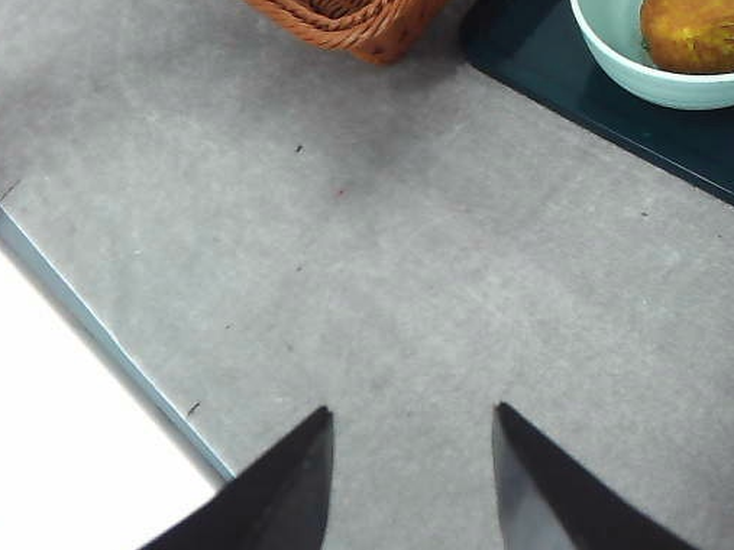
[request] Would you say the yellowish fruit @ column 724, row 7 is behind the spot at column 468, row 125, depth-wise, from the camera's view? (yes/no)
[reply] no
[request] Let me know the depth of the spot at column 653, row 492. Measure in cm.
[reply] The depth is 26.5 cm.
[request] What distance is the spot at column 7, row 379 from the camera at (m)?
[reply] Approximately 0.400 m.
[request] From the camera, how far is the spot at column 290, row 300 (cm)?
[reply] Close to 35.4 cm.
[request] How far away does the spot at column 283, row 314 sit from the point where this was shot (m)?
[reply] It's about 0.353 m away.
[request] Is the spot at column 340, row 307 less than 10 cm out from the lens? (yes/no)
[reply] no
